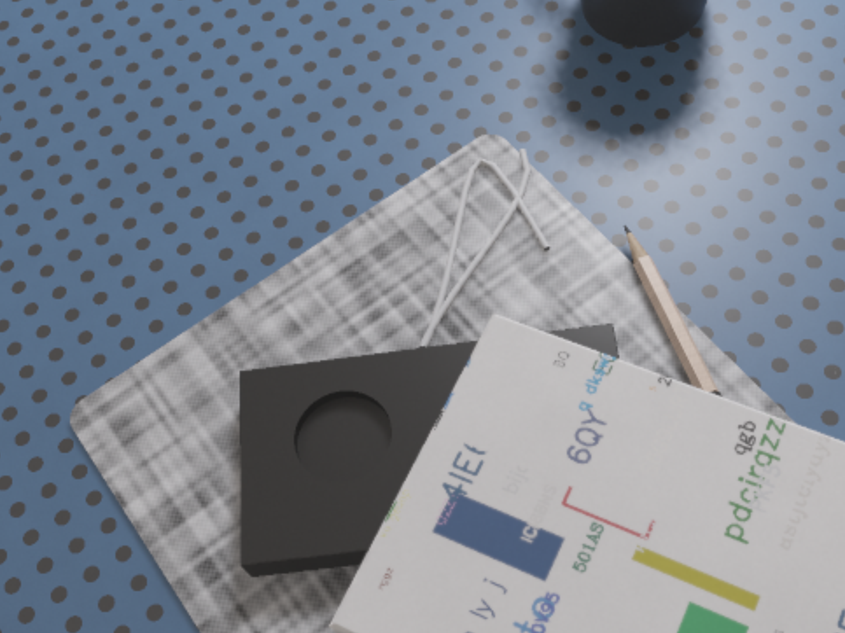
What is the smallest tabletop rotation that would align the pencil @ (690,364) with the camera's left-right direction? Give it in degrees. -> roughly 73°
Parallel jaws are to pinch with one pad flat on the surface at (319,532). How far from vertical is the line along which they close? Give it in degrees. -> roughly 0°
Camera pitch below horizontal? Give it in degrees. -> roughly 59°
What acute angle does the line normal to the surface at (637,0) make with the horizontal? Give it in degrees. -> roughly 4°
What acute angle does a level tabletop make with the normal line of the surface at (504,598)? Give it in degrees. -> roughly 90°
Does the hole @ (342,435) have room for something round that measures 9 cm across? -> no
